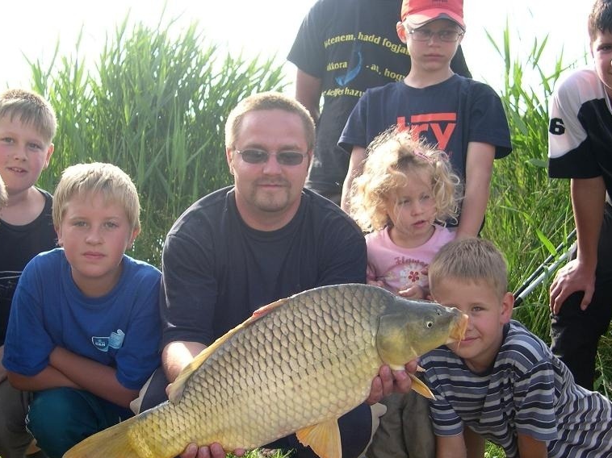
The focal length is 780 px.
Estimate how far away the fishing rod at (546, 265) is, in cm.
348.6
